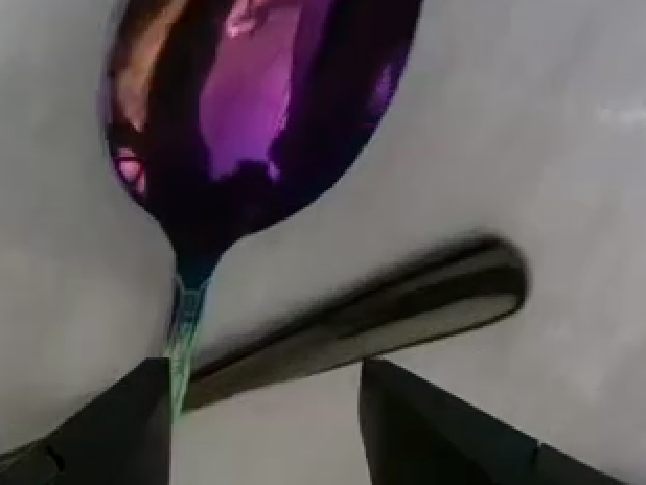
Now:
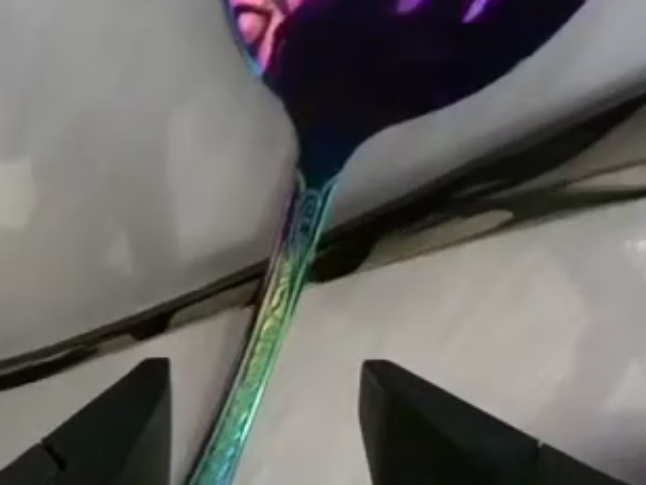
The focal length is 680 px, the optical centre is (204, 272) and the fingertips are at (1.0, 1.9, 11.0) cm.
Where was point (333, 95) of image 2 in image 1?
[199, 209]
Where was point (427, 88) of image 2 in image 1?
[268, 204]
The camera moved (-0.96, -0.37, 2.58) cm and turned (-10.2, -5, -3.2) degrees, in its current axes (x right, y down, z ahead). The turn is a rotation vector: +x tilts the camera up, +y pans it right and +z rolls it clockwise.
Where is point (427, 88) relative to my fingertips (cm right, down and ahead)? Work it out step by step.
In image 1: (268, 204)
Lens distortion: small
Corrected for the turn = (268, 204) rotated by (10.2, 5, 3.2) degrees = (339, 82)
Disparity in x = 339 - 427 = -88 px
Pixels from centre = 339 - 204 = 135 px
Depth = (focal length * move right - pixels from centre * move ahead) / disparity = (680 * (-0.96) - 135 * 2.58) / (-88) = (-652.8 - 348.3) / (-88) = -1001.1 / (-88) = 11.4 cm
Right of the camera = (x - centre x) * depth / focal length = (427 - 204) * 11.4 / 680 = 3.7 cm
Down from the camera = (y - centre y) * depth / focal length = (88 - 272) * 11.4 / 680 = -3.1 cm
Offset = (right, down, depth) - fingertips = (3.7, -3.1, 11.4) - (1.0, 1.9, 11.0) = (2.7, -5.0, 0.4) cm
Is that point where the fingertips would close? no
